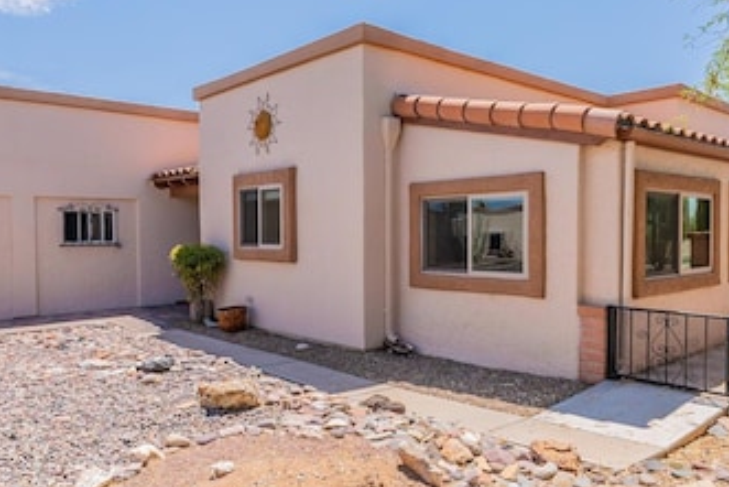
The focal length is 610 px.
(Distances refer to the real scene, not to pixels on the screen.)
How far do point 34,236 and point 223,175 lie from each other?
4964 millimetres

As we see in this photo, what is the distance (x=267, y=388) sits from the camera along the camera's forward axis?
24.8 ft

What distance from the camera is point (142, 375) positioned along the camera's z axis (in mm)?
8174

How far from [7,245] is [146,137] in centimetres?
412

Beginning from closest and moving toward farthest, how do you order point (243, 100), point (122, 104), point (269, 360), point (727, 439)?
point (727, 439)
point (269, 360)
point (243, 100)
point (122, 104)

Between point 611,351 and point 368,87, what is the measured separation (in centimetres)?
519

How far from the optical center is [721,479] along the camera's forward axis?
502cm

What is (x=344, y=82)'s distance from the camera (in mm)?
9677

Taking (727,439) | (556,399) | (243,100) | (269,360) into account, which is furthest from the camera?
(243,100)

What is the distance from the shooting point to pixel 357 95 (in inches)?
371

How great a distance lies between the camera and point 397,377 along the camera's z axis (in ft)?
26.7

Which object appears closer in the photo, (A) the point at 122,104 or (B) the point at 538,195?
(B) the point at 538,195

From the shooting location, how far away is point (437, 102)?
898 cm

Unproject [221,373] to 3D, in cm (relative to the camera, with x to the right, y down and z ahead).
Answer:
(-199, 180, 839)

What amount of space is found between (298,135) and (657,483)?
782 cm

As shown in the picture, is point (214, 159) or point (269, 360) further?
point (214, 159)

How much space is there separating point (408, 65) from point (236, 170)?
422 centimetres

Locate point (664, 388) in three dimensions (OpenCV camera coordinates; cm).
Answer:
(355, 172, 715)

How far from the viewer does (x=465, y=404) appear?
7009 mm

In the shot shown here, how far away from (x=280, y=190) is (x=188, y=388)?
450 cm

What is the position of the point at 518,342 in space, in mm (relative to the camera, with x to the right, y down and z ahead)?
(2137, 1372, 8364)

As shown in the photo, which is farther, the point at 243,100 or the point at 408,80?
the point at 243,100

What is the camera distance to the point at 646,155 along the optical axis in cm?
793
